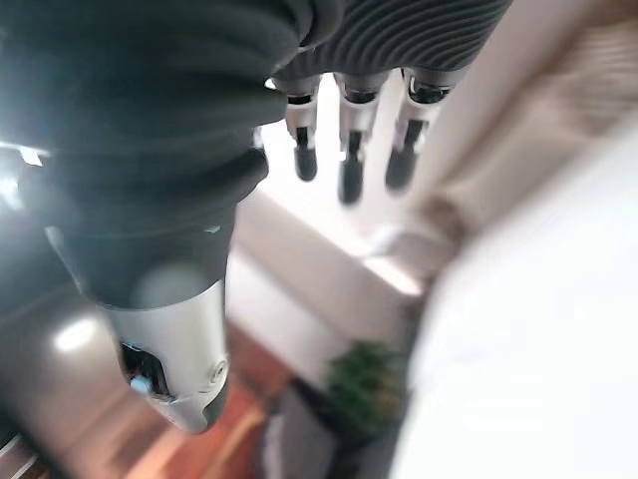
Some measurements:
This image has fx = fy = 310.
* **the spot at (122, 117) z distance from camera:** 5.2 centimetres.
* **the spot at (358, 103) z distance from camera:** 14.3 centimetres.
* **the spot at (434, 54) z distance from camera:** 9.3 centimetres.
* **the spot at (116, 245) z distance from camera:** 6.7 centimetres.
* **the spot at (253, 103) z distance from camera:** 6.2 centimetres.
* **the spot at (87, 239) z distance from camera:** 6.6 centimetres.
